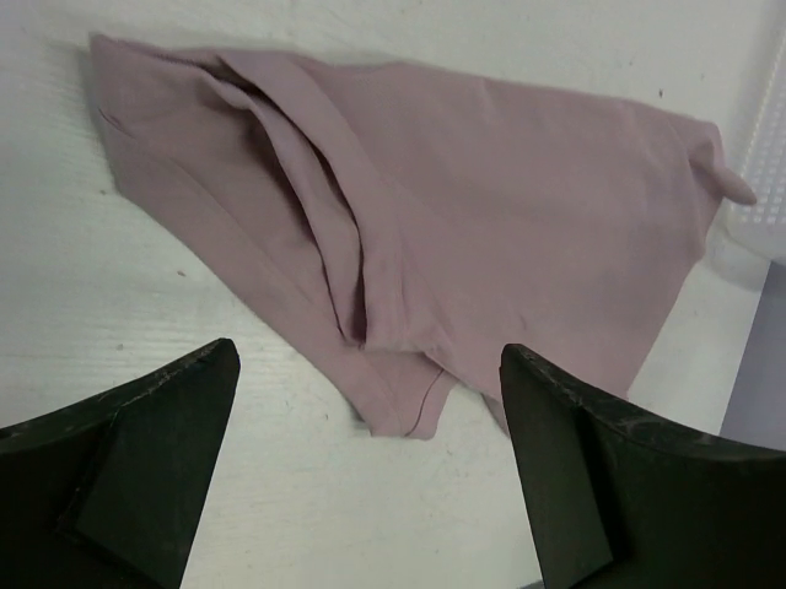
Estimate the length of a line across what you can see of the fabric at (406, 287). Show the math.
Actual size ≈ 23.2 cm
Edge pixels: (393, 435), (427, 68)
Size in the image = √((427 − 393)² + (435 − 68)²) = 369 px
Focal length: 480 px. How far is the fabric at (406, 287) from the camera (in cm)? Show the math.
Distance = focal length × actual size / size in the image = 480 × 23.2 / 369 = 30.2 cm
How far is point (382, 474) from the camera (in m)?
0.331
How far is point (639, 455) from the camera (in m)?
0.068
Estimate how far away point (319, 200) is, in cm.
25.7
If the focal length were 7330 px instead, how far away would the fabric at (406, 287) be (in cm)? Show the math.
Distance = focal length × actual size / size in the image = 7330 × 23.2 / 369 = 460.9 cm
